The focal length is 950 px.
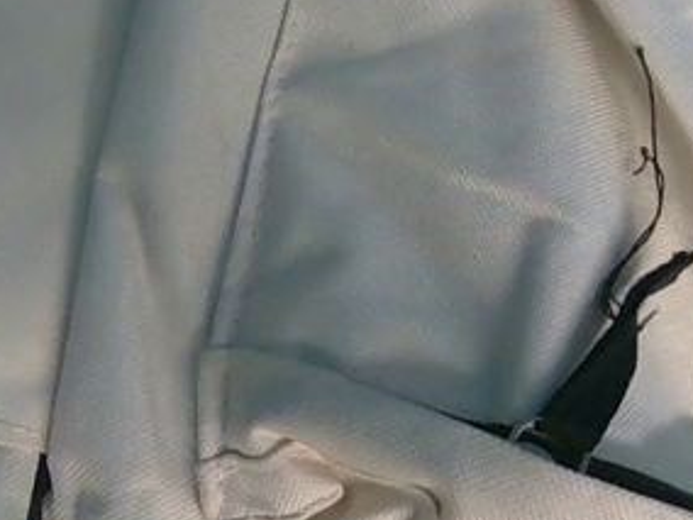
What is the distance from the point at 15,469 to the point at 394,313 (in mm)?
75

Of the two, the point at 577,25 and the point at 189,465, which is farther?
the point at 577,25

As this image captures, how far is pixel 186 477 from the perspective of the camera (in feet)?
0.544

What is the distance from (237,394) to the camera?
0.164 meters

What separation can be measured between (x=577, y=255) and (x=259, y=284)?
0.058 metres

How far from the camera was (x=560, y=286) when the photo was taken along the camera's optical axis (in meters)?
0.181

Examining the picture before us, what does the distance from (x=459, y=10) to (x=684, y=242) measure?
61 millimetres

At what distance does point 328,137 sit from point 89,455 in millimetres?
74

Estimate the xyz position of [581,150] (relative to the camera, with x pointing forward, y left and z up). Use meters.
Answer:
(0.187, -0.042, 0.020)

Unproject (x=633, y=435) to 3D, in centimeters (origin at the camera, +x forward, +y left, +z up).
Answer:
(18.9, -5.4, -3.4)

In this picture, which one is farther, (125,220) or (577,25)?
(577,25)

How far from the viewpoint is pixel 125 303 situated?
0.554 ft

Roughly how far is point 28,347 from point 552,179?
3.98 inches

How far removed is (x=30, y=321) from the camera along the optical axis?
167 mm

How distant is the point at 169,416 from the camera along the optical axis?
0.166m

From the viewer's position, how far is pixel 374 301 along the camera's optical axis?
17.5 centimetres

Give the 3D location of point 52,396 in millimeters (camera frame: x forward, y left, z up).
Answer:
(167, 54, -25)

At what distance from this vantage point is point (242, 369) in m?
0.165

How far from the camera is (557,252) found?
0.182 m

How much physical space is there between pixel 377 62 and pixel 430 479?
0.079m

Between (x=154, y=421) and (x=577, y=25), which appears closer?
(x=154, y=421)
